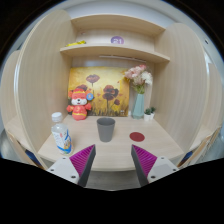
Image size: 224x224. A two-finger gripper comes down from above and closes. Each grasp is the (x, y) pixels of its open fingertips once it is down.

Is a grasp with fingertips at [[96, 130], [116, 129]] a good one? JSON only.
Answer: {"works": true}

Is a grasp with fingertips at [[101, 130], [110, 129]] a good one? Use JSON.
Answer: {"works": false, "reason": "too_narrow"}

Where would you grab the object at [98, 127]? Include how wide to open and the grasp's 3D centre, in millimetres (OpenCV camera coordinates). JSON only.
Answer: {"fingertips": [[95, 129], [115, 130]], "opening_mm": 90, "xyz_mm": [-30, 83, 389]}

